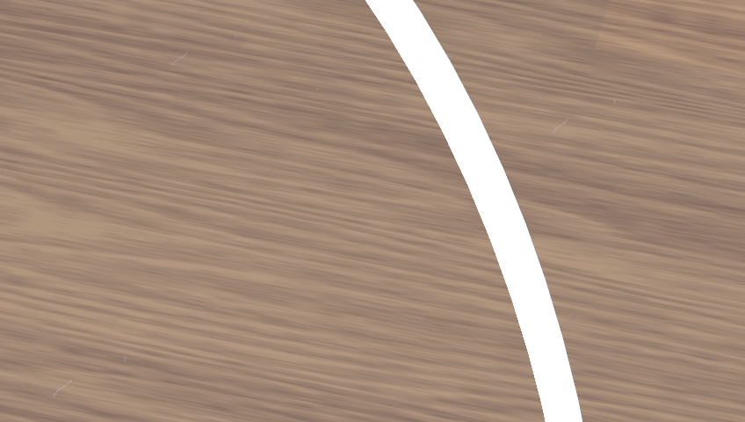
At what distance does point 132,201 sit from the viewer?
75.34 inches

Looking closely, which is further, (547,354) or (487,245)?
(487,245)

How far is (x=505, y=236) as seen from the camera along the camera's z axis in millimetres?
526

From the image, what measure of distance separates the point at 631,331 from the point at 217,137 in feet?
1.37

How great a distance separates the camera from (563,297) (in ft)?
6.08

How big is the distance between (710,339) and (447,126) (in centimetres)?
134.0

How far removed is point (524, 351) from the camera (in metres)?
1.82

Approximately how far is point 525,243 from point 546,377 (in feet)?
0.13

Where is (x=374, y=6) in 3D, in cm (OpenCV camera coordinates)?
(0.1, -5.0, 52.2)

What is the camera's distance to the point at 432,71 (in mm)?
518

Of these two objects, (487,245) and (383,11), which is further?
(487,245)

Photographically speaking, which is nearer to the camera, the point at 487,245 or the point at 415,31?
the point at 415,31

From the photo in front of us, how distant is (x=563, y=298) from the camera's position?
1851mm

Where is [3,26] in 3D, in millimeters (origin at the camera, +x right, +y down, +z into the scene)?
(-350, -175, 2029)

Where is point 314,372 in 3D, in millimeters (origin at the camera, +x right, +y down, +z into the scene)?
(-50, 137, 1813)

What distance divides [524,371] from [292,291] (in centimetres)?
21.4

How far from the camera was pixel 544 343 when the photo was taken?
1.774 ft

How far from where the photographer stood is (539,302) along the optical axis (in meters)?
0.54

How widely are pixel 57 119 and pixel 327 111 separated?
24.8 centimetres

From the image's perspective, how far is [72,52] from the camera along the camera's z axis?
79.14 inches
